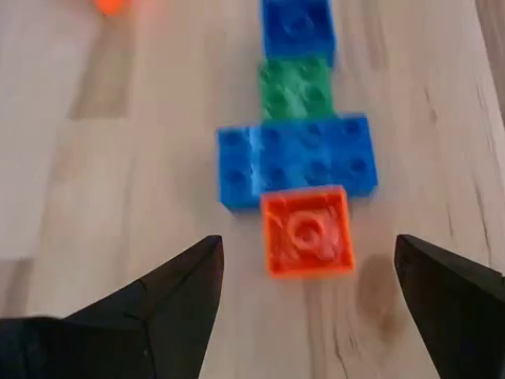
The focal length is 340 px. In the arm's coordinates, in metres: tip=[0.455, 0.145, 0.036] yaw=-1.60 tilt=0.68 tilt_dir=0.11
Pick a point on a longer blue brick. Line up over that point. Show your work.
Longer blue brick: pixel (296, 158)
Going straight down, the gripper lands at: (315, 256)
Gap right in the picture ~ -0.006 m
Gap up in the picture ~ 0.039 m
Picture right, in the arm's axes = (cos(yaw), sin(yaw)) = (cos(-1.60), sin(-1.60)) = (-0.029, -1.000)
Picture up, in the arm's axes = (-sin(yaw), cos(yaw)) = (1.000, -0.029)
Move = gap right * picture right + gap up * picture up = -0.006 * (-0.029, -1.000) + 0.039 * (1.000, -0.029) = (0.039, 0.005) m
Target = tip + move = (0.455, 0.145) + (0.039, 0.005) = (0.494, 0.150) m
Length of the move = sqrt(0.039**2 + 0.005**2) = 0.039 m
Lined up before the move (within 0.02 m)? 0.039 >= 0.02, so no
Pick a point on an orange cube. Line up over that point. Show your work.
Orange cube: pixel (305, 232)
Going straight down, the gripper lands at: (315, 256)
Gap right in the picture ~ -0.003 m
Gap up in the picture ~ 0.009 m
Picture right, in the arm's axes = (cos(yaw), sin(yaw)) = (cos(-1.60), sin(-1.60)) = (-0.029, -1.000)
Picture up, in the arm's axes = (-sin(yaw), cos(yaw)) = (1.000, -0.029)
Move = gap right * picture right + gap up * picture up = -0.003 * (-0.029, -1.000) + 0.009 * (1.000, -0.029) = (0.009, 0.003) m
Target = tip + move = (0.455, 0.145) + (0.009, 0.003) = (0.464, 0.148) m
Length of the move = sqrt(0.009**2 + 0.003**2) = 0.009 m
Lined up before the move (within 0.02 m)? 0.009 < 0.02, so yes
